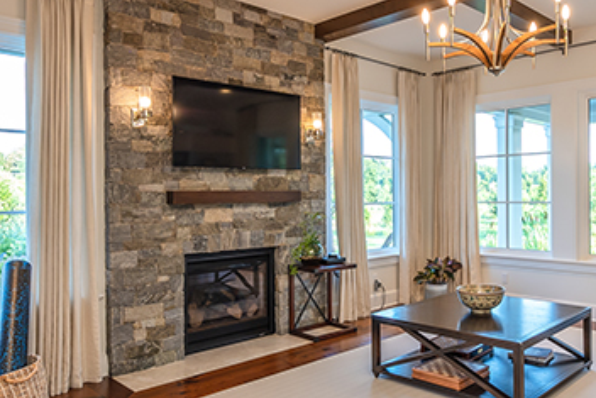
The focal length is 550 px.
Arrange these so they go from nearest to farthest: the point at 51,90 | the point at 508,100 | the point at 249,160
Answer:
the point at 51,90 → the point at 249,160 → the point at 508,100

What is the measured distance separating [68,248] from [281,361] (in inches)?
62.3

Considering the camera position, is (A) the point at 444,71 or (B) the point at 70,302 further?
(A) the point at 444,71

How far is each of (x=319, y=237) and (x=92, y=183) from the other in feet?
6.45

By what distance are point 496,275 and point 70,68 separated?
13.9 ft

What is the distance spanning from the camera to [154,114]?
4.02 metres

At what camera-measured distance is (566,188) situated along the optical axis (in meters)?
4.88

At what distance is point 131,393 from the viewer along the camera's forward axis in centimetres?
350

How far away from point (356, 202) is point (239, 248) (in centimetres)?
131

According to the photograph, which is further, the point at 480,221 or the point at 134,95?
the point at 480,221

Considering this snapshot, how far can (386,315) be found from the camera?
3.40 m

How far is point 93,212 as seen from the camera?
3.78 meters

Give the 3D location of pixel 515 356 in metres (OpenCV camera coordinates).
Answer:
(1.13, 0.82, 2.69)

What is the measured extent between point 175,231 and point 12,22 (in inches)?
63.7

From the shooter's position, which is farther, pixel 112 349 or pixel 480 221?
pixel 480 221

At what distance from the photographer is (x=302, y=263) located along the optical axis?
4.72 meters

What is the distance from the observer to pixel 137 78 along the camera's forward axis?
3955mm

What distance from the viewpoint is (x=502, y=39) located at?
259cm

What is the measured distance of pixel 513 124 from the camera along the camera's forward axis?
5407mm

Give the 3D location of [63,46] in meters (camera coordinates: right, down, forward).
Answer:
(-1.41, -0.94, 3.64)

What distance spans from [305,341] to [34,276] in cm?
201

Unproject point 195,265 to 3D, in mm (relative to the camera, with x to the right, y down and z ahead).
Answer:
(-733, 496, 4285)

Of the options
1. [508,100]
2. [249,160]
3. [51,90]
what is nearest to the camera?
[51,90]
